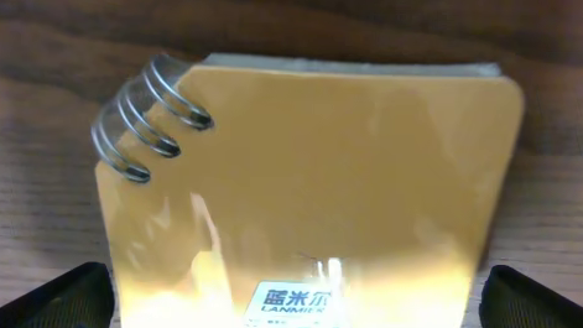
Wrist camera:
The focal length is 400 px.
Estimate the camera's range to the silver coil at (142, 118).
2.9 in
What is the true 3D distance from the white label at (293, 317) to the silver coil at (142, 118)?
2.1 in
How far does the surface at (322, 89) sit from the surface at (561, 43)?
2.0 in
